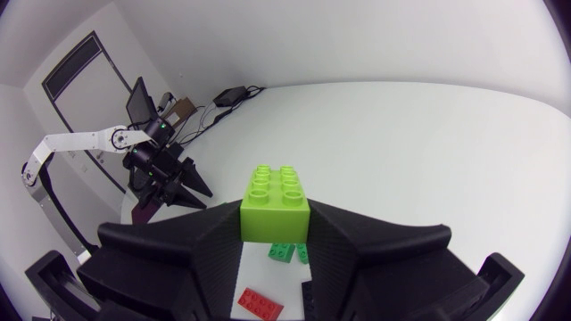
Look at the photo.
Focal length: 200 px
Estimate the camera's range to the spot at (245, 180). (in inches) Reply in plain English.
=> That's 19.5 in.
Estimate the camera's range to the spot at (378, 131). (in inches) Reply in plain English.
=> That's 15.4 in.
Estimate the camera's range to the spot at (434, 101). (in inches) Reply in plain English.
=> That's 14.1 in.
